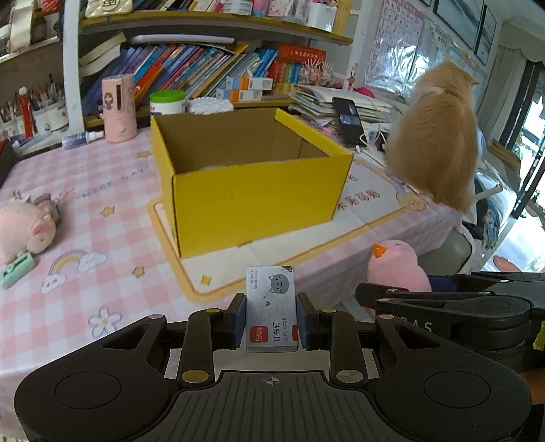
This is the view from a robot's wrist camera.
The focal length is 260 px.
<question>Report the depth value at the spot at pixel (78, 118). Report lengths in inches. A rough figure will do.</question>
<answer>From the lens, the spot at pixel (78, 118) is about 20 inches away.</answer>
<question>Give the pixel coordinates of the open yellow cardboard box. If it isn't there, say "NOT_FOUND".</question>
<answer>(251, 183)</answer>
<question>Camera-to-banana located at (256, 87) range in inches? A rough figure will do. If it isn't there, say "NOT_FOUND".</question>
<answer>NOT_FOUND</answer>
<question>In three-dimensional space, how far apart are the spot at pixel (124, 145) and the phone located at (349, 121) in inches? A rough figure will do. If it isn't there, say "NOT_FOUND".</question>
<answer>The segment joining the spot at pixel (124, 145) and the phone located at (349, 121) has a length of 24 inches.</answer>
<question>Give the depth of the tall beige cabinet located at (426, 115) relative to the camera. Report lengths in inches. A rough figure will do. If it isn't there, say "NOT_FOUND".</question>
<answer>NOT_FOUND</answer>
